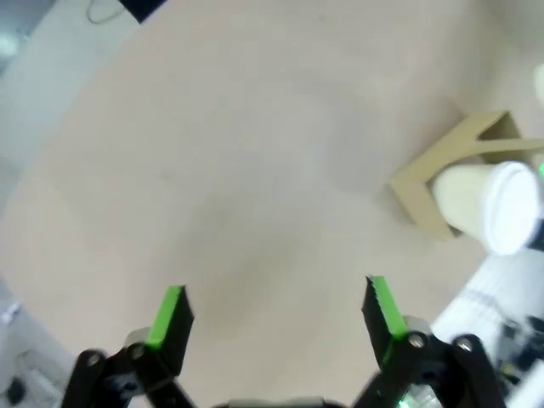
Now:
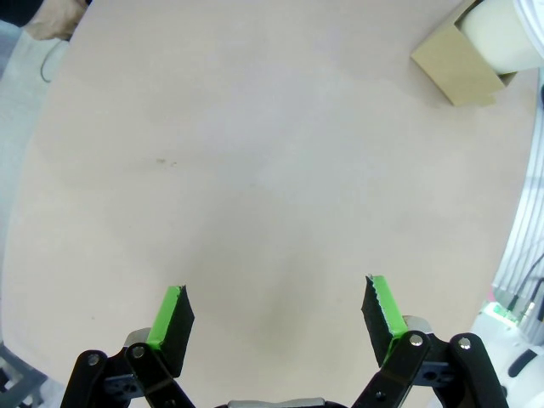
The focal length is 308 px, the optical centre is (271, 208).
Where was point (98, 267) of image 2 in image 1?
[90, 234]
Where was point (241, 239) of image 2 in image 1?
[204, 259]
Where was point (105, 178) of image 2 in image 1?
[121, 171]
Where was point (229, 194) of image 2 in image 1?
[208, 223]
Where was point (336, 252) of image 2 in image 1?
[270, 297]
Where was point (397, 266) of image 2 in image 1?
[314, 325]
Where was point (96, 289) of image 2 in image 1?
[82, 249]
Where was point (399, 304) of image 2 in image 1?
[305, 354]
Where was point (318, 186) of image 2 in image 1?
[276, 244]
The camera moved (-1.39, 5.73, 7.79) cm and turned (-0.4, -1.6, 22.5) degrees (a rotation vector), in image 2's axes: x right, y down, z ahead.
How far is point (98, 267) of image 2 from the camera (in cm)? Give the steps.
Same point in image 1: (90, 234)
Lens distortion: too large to triangulate
Estimated depth ≈ 29.6 cm
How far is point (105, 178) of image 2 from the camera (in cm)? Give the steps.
Same point in image 1: (121, 171)
Lens distortion: too large to triangulate
Estimated depth ≈ 29.0 cm
